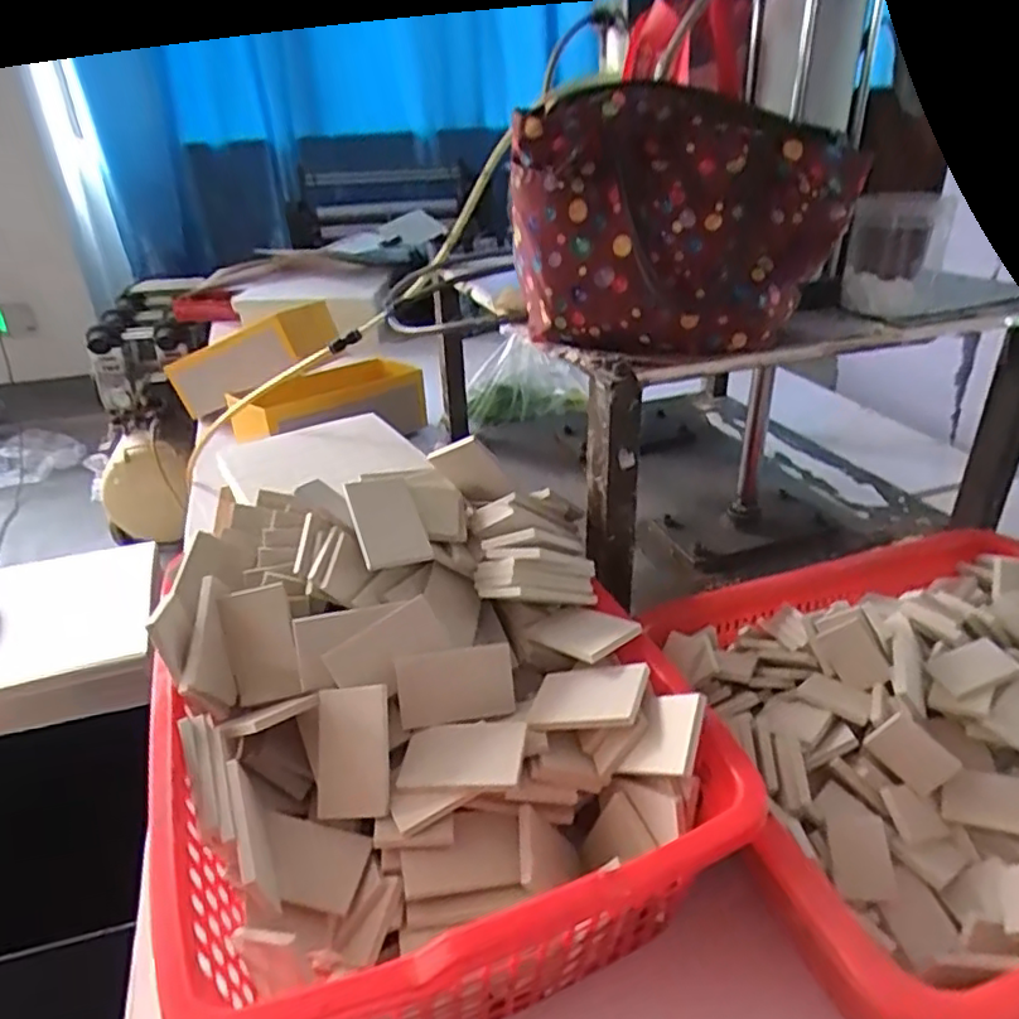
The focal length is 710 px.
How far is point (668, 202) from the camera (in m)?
0.541
